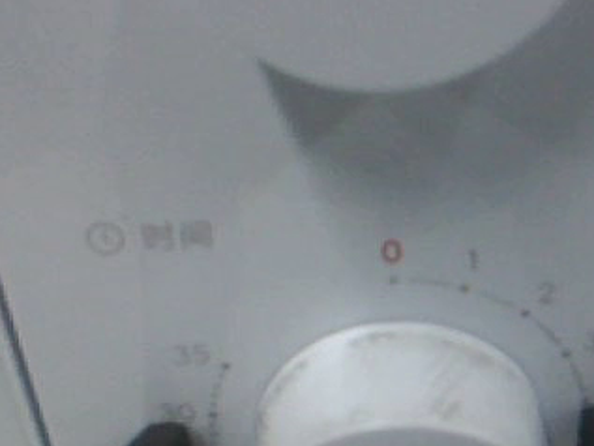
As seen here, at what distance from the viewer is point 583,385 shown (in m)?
0.117

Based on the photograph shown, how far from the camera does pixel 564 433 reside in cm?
12.1

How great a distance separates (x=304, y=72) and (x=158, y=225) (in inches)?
1.33

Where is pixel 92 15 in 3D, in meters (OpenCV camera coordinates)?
(-0.020, -0.020, 0.094)

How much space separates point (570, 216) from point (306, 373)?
0.116 feet

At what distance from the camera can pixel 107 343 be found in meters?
0.114

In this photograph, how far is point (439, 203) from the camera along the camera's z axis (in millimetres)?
103

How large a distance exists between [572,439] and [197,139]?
64mm

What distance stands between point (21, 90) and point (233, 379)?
0.042 meters

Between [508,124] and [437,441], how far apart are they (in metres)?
0.035

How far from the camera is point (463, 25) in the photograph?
76 mm

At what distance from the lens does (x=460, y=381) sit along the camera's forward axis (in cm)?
10.5

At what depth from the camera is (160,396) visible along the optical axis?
11.8cm

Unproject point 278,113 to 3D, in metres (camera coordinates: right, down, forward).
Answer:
(-0.002, -0.011, 0.098)

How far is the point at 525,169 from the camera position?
3.97 inches

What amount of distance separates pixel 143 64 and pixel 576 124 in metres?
0.045

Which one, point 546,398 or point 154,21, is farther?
point 546,398

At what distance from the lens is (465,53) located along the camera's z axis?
7.8 cm

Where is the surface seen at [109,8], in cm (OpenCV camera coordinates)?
(-1.8, -2.1, 9.4)
